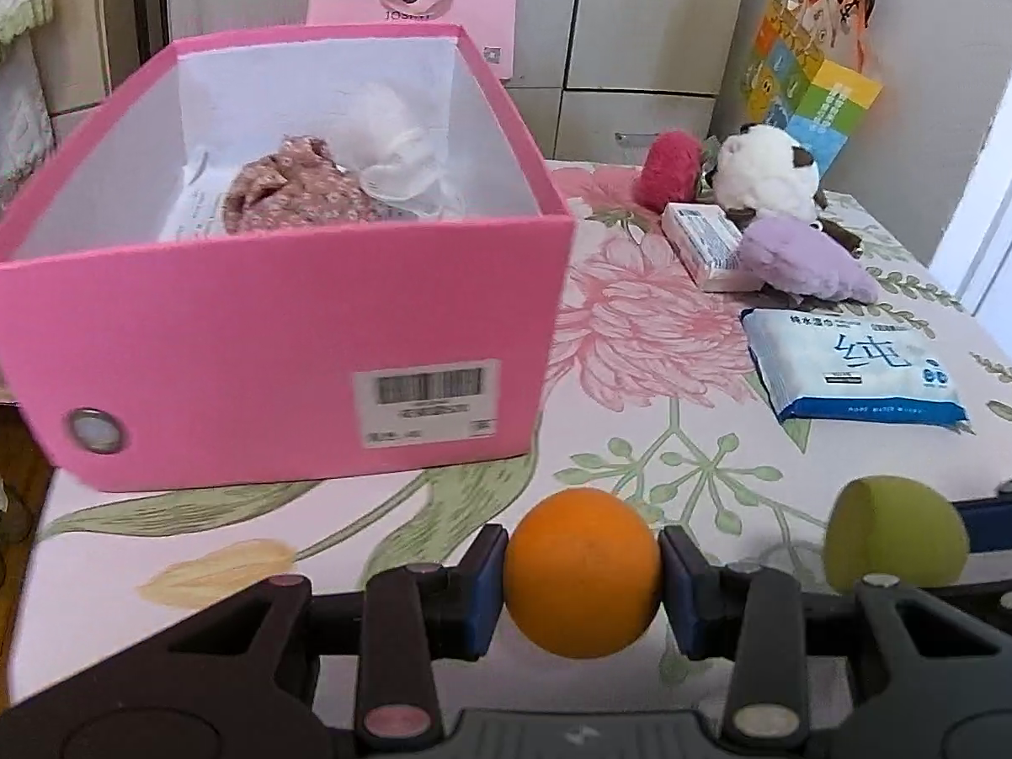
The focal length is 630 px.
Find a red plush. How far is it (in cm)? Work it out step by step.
Location: (668, 165)
Edge pixels: (644, 161), (697, 185)
Apparent span = √((697 − 644)² + (185 − 161)²) = 58 px
Actual span ≈ 4.0 cm
Distance = focal length × actual span ÷ apparent span = 630 × 4.0 ÷ 58 = 43.4 cm
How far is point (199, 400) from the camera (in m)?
0.18
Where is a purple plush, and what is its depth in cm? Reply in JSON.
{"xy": [802, 253], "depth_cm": 31.9}
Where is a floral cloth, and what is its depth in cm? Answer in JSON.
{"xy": [293, 190], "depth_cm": 31.5}
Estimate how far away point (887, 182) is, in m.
0.80
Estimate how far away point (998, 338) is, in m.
0.88
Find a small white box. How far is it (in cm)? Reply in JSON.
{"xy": [705, 236], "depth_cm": 37.1}
